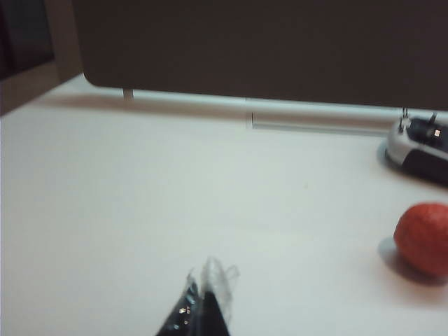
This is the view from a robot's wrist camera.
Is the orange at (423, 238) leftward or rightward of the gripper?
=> right
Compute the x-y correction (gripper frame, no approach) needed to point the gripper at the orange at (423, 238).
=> 19.9 cm right, 13.4 cm down
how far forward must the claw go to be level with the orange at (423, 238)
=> 18.1 cm
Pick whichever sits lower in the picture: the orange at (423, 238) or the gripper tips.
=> the gripper tips
